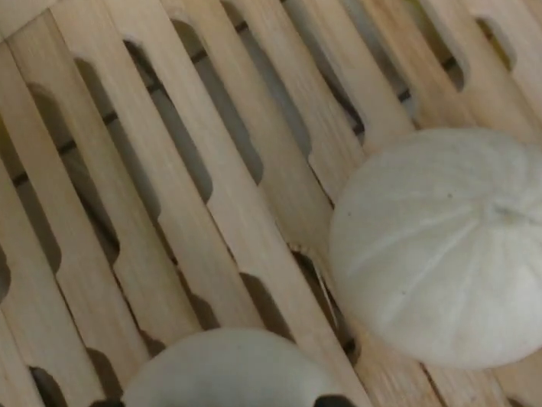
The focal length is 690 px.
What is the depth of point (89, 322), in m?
0.171
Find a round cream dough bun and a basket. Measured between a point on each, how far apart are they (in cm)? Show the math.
Round cream dough bun: pixel (462, 234), depth ≈ 13.4 cm
Basket: pixel (78, 150), depth ≈ 18.7 cm
Gap across the image ≈ 8.6 cm
Depth gap = 18.7 - 13.4 = 5.3 cm
Total distance = √(gap across the image² + depth gap²) = √(8.6² + 5.3²) = 10.1 cm
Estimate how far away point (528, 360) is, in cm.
16.3
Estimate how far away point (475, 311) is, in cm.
13.4
